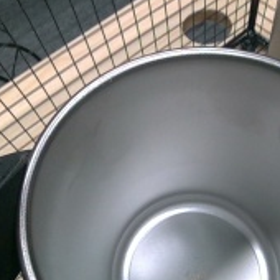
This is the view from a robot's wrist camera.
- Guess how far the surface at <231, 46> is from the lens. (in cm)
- 33.3 cm
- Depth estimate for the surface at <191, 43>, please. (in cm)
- 34.9 cm
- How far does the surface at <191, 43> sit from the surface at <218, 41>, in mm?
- 26 mm
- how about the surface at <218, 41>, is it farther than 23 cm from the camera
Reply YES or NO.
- YES
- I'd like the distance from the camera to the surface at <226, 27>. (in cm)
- 35.5 cm
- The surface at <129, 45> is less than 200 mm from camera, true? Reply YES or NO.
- NO
